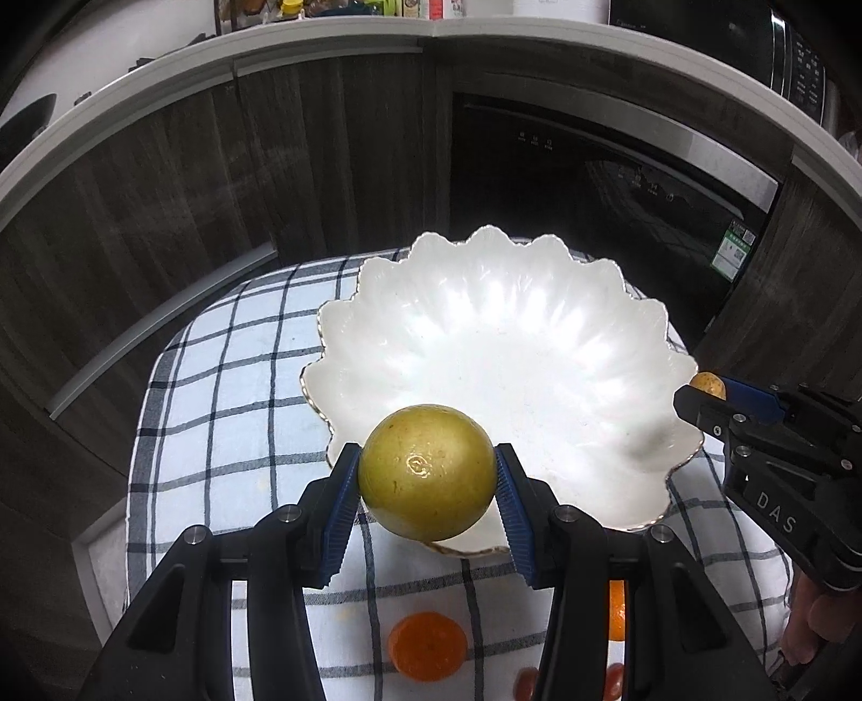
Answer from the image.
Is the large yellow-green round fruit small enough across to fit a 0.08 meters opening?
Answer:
Yes
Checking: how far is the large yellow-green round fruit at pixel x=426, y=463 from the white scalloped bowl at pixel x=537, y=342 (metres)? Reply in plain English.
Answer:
Straight line: 0.232 meters.
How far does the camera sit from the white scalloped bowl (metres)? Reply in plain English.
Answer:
About 0.291 meters.
